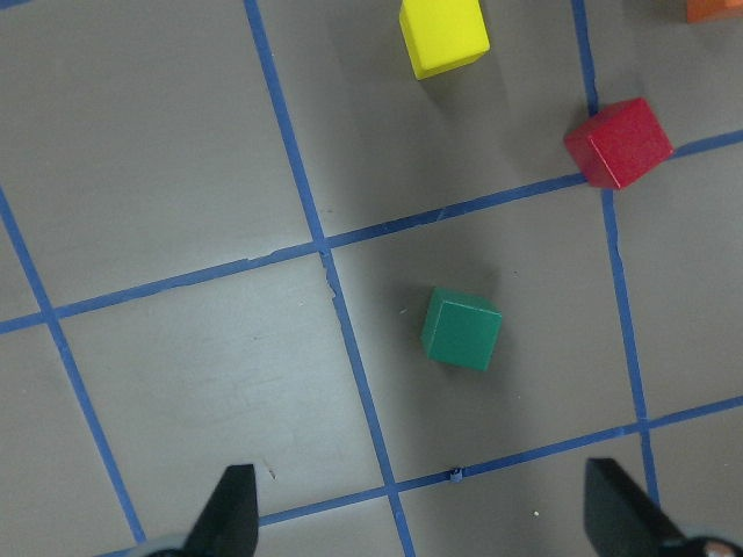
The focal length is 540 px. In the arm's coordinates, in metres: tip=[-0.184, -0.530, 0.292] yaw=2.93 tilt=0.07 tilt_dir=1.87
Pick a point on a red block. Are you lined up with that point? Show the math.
Red block: at (622, 142)
Going straight down, the gripper lands at: (378, 285)
Error right in the image ≈ 0.178 m
Error up in the image ≈ 0.111 m
Image right, in the arm's axes = (cos(yaw), sin(yaw)) = (cos(2.93), sin(2.93)) = (-0.978, 0.210)
Image up, in the arm's axes = (-sin(yaw), cos(yaw)) = (-0.210, -0.978)
Move = error right × image right + error up × image up = 0.178 × (-0.978, 0.210) + 0.111 × (-0.210, -0.978) = (-0.197, -0.071) m
Target = tip + move = (-0.184, -0.530) + (-0.197, -0.071) = (-0.381, -0.601) m
Distance to move = √((-0.197)² + (-0.071)²) = 0.209 m
Lined up (within 0.02 m)? 0.209 ≥ 0.02, so no
